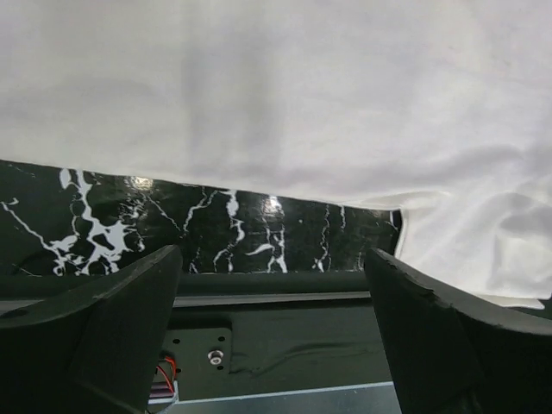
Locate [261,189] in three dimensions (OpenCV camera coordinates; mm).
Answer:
(-12, -16, 255)

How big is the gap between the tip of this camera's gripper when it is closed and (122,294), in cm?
7.3

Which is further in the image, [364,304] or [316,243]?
[364,304]

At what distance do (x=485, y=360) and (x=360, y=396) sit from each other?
15.46 inches

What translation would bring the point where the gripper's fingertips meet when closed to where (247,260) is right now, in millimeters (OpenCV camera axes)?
(-23, 23, 135)

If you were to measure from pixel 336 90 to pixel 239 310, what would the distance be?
206 millimetres

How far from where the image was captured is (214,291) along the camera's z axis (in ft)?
0.97

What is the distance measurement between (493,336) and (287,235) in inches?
8.58

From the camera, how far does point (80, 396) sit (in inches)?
2.83

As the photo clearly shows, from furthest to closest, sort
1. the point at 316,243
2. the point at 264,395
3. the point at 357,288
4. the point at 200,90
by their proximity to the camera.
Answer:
the point at 264,395, the point at 357,288, the point at 316,243, the point at 200,90

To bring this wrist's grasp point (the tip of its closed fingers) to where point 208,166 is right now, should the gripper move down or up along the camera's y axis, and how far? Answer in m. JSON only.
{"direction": "up", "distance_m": 0.051}

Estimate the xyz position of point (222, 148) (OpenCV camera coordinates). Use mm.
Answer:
(-39, -43, 235)

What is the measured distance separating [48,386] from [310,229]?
0.23m

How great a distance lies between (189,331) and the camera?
306 mm

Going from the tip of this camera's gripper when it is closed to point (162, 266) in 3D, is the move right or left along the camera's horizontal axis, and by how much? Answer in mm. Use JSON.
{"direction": "left", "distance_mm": 39}

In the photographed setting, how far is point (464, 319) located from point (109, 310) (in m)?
0.08

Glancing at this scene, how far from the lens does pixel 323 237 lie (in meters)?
0.29

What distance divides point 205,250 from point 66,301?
0.635 ft

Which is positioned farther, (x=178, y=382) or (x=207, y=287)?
(x=178, y=382)

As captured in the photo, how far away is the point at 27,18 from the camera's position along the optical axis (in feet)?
0.60

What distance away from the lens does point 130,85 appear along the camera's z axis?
8.13 inches

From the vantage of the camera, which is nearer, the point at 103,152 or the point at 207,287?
the point at 103,152

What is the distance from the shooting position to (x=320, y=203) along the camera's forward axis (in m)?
0.27

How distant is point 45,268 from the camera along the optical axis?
25.5cm

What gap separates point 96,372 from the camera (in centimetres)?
7.5

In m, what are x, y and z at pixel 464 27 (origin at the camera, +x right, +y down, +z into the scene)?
(0.124, -0.121, 0.221)

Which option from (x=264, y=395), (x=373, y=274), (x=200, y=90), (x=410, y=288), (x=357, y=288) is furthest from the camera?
(x=264, y=395)
